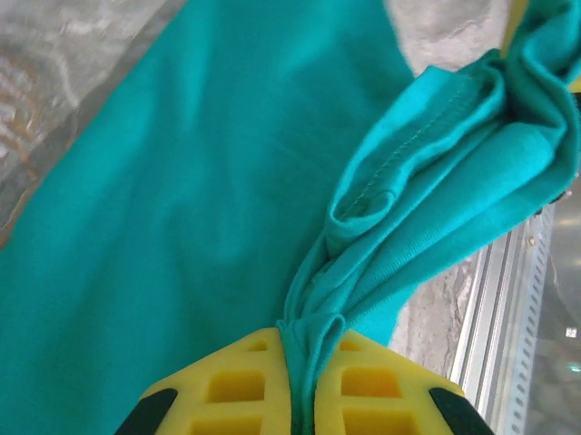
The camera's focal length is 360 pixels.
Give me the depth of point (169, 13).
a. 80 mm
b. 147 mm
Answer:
b. 147 mm
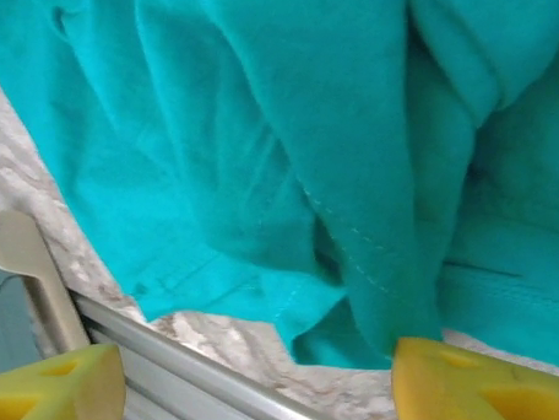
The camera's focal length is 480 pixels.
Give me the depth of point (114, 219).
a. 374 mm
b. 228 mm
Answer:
b. 228 mm
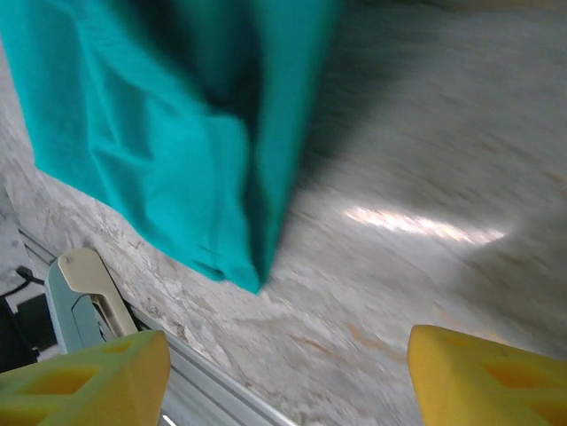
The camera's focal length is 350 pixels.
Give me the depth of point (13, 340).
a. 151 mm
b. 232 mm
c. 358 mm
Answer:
c. 358 mm
